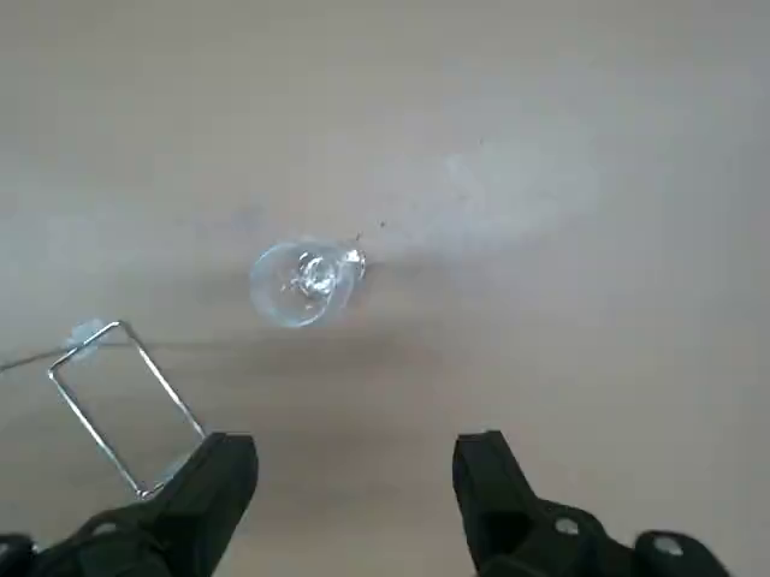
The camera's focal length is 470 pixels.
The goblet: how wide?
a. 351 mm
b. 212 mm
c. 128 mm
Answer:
c.
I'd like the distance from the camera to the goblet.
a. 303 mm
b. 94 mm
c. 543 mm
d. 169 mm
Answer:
c.
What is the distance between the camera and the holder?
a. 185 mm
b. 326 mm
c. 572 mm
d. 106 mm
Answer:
c.
